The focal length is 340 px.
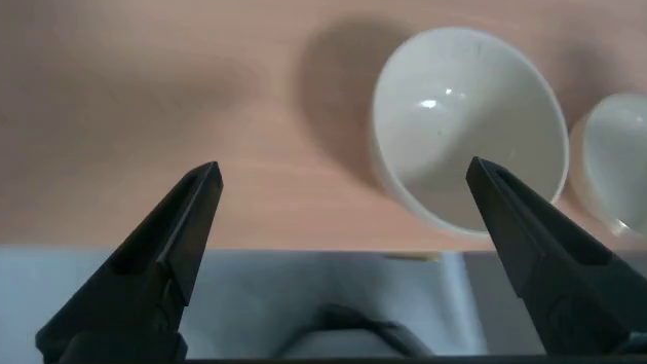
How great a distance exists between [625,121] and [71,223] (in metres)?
0.414

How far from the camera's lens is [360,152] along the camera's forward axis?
229 mm

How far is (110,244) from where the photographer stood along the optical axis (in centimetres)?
18.1

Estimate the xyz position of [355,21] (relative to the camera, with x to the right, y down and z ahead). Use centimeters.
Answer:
(2.4, -11.8, 24.7)

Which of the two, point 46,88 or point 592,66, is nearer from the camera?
point 46,88

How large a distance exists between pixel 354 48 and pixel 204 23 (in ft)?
0.339

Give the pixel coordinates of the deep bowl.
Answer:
(466, 126)

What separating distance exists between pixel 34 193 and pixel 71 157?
0.085ft

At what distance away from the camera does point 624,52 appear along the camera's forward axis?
304mm

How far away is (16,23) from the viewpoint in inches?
7.67

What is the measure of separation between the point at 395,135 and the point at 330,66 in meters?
0.066

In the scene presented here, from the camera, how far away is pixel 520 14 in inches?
11.22

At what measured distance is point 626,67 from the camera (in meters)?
0.300

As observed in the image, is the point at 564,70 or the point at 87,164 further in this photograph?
the point at 564,70

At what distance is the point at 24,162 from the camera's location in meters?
0.180

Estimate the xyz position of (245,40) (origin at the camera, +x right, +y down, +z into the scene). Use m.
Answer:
(-0.052, -0.094, 0.224)

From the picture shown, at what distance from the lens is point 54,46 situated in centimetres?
19.7
